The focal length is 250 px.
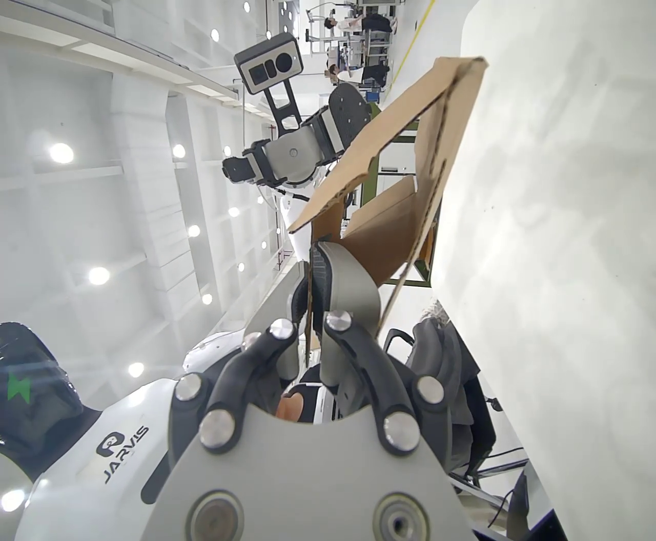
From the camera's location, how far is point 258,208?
17.812 ft

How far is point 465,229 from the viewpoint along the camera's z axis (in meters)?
0.441

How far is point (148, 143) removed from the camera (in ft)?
10.458

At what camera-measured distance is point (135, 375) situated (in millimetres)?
3376

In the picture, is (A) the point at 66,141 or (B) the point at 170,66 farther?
(B) the point at 170,66

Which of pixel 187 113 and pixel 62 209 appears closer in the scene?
pixel 62 209

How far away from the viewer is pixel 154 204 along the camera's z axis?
333.4 cm

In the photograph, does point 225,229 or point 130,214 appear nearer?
point 130,214

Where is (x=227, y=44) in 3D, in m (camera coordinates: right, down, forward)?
(-1.642, -3.496, 3.865)

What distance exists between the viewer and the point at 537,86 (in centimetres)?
26.3

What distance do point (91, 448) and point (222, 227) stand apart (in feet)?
15.144

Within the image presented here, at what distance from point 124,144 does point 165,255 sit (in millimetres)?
1554

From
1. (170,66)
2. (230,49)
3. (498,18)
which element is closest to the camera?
(498,18)

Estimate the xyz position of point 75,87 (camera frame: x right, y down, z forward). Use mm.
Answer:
(-2897, -1931, 2512)

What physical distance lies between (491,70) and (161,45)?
437.8cm

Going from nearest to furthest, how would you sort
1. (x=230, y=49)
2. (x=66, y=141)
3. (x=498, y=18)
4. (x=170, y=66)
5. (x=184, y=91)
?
(x=498, y=18)
(x=66, y=141)
(x=170, y=66)
(x=184, y=91)
(x=230, y=49)

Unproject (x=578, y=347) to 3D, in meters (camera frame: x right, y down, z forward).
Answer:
(0.237, 0.087, 0.211)

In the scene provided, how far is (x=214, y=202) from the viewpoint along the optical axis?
429.2 cm

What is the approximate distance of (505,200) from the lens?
1.075ft

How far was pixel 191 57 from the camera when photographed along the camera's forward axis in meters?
3.393

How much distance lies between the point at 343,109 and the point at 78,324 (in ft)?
13.404

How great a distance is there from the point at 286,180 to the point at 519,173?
29.2 centimetres

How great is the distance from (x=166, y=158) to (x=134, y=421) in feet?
13.396
